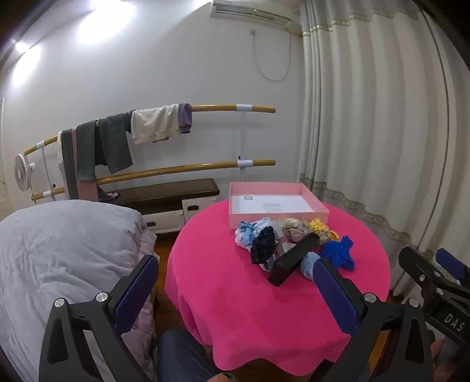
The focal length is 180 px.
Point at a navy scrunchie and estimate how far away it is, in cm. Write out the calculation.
Pixel: (263, 245)
Opposite edges: (253, 263), (273, 229)
Size in pixels = √((273 − 253)² + (263 − 229)²) = 39 px
True size ≈ 8.3 cm
Distance from the camera = focal length × true size ÷ size in pixels = 180 × 8.3 ÷ 39 = 38.3 cm
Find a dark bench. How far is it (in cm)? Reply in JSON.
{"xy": [167, 190], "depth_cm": 157.8}
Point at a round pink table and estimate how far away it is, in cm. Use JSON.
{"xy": [235, 294], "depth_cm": 32.1}
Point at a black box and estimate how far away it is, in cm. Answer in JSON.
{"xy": [293, 259], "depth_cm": 32.4}
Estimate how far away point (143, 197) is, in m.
1.477
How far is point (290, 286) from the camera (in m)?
0.331
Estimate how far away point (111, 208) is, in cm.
61.5
